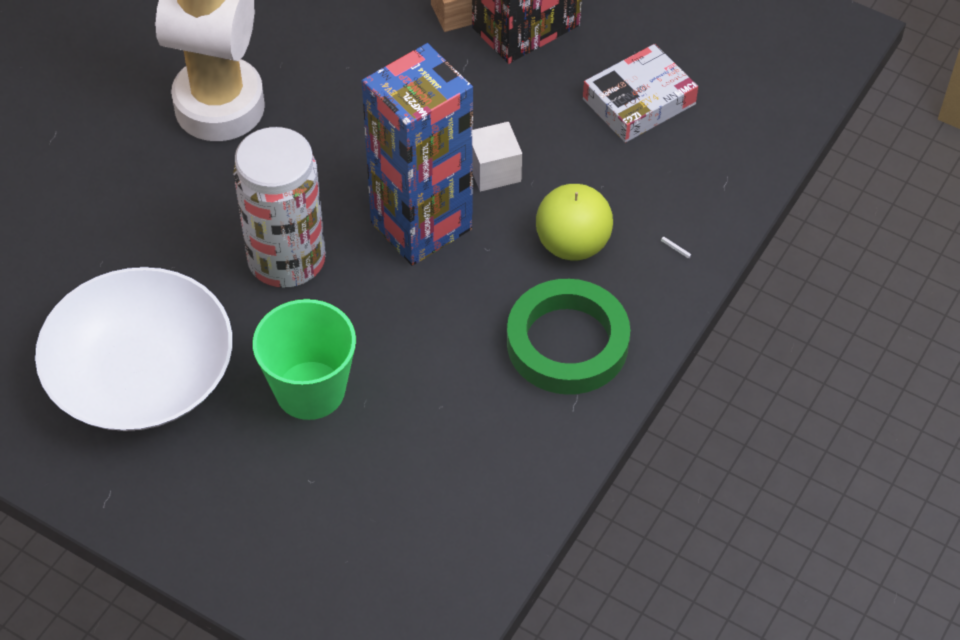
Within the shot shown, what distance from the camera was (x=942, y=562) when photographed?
2.513m

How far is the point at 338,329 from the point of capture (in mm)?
1638

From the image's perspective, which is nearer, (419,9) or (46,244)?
(46,244)

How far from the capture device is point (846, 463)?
102.34 inches

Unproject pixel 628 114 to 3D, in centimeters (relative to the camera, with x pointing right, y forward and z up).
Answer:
(14.4, 182.2, 19.9)

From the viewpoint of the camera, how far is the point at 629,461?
2.599 metres

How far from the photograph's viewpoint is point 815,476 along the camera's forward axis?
101.86 inches

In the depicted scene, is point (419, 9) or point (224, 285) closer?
point (224, 285)

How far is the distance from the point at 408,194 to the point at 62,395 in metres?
0.349

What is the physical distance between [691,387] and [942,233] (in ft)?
1.587

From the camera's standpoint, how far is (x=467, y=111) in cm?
163.2

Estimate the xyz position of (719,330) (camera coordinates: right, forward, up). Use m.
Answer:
(0.347, 2.726, -0.015)

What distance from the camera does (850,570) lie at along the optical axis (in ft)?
8.218

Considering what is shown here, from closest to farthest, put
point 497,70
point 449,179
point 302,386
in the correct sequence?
point 302,386 → point 449,179 → point 497,70

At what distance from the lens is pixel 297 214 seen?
1648 mm

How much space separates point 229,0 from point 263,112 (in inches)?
6.37

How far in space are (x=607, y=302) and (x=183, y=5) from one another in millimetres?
472
